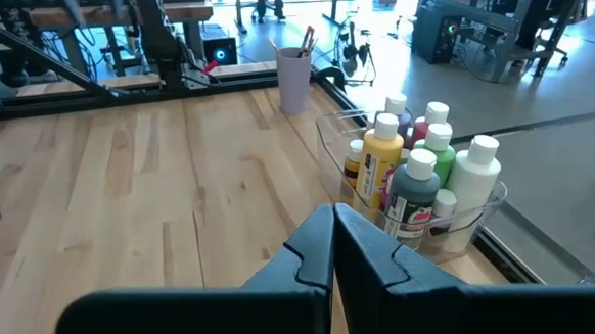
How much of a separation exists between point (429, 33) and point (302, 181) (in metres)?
3.321

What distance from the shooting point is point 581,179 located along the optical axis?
74.43 inches

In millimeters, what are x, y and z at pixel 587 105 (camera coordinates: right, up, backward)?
(2397, 507, -2638)

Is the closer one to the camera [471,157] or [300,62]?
[471,157]

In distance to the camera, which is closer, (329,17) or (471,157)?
(471,157)

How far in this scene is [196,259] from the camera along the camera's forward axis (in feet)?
1.412

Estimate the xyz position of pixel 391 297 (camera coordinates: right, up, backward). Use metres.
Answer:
(0.017, -0.023, -0.059)

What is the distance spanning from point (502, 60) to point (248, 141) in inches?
122.07

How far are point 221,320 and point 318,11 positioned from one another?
5.265m

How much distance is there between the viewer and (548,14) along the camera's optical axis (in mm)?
2800

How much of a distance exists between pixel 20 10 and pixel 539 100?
11.410ft

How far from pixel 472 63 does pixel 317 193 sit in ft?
11.265

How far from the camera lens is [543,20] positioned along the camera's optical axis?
2.813 meters

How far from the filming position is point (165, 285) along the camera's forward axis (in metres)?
0.400

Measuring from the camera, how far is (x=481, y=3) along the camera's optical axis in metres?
3.384

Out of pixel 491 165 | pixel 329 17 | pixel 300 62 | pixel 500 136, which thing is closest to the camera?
pixel 491 165

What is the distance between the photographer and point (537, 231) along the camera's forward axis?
157.1 centimetres

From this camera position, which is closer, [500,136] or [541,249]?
[541,249]

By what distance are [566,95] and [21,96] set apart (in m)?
3.639

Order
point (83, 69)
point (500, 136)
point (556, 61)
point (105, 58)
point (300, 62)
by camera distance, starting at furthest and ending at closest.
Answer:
point (556, 61) → point (105, 58) → point (500, 136) → point (83, 69) → point (300, 62)

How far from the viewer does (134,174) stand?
0.567 meters

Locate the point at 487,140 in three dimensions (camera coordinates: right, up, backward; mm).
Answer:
(208, 29, -356)

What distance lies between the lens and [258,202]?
0.516 m
